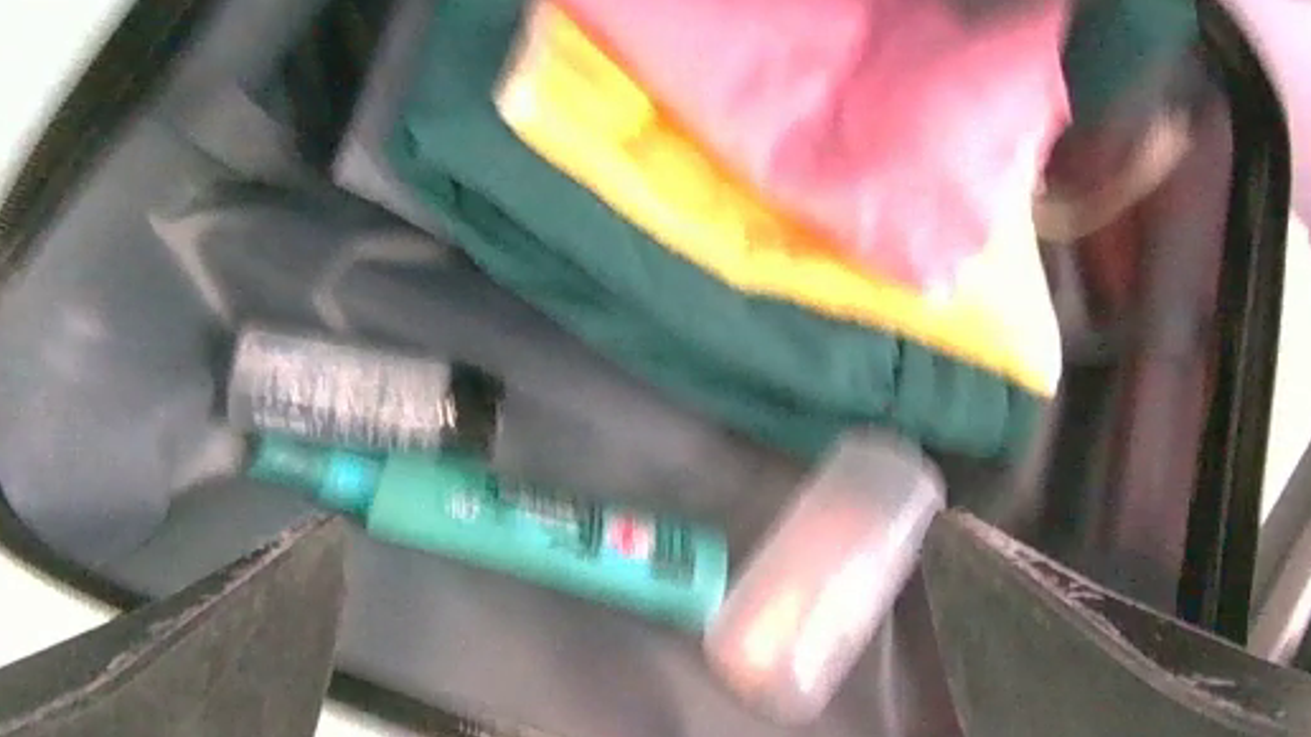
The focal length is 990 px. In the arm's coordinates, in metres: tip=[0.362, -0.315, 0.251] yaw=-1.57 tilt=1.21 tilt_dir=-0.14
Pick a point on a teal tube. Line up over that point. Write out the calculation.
Teal tube: at (641, 562)
Going straight down, the gripper lands at: (409, 633)
Offset right in the image: about 0.077 m
Offset up in the image: about 0.024 m
Image right, in the arm's axes = (cos(yaw), sin(yaw)) = (cos(-1.57), sin(-1.57)) = (0.001, -1.000)
Image up, in the arm's axes = (-sin(yaw), cos(yaw)) = (1.000, 0.001)
Move = offset right * image right + offset up * image up = 0.077 * (0.001, -1.000) + 0.024 * (1.000, 0.001) = (0.024, -0.077) m
Goal = tip + move = (0.362, -0.315) + (0.024, -0.077) = (0.386, -0.392) m
Length of the move = sqrt(0.024^2 + (-0.077)^2) = 0.081 m
Already lined up (within 0.02 m)? 0.081 >= 0.02, so no
